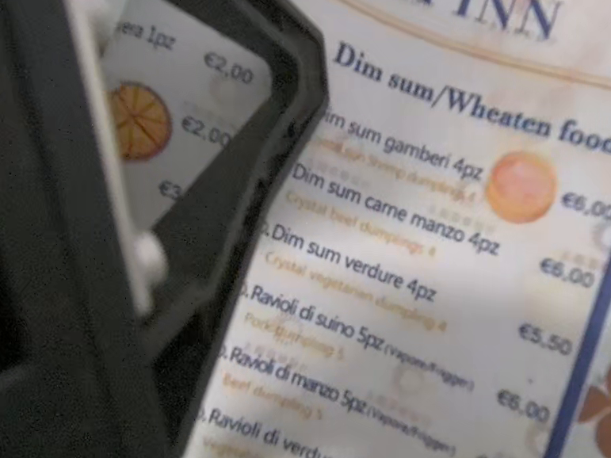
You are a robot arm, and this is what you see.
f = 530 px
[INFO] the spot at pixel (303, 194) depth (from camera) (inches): 4.7
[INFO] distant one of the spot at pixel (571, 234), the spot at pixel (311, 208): spot at pixel (311, 208)
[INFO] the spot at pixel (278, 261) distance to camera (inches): 4.7
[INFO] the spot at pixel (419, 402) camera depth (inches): 4.1
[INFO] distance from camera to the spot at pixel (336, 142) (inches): 4.7
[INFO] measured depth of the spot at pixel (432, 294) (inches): 4.2
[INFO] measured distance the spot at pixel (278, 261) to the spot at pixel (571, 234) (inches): 2.4
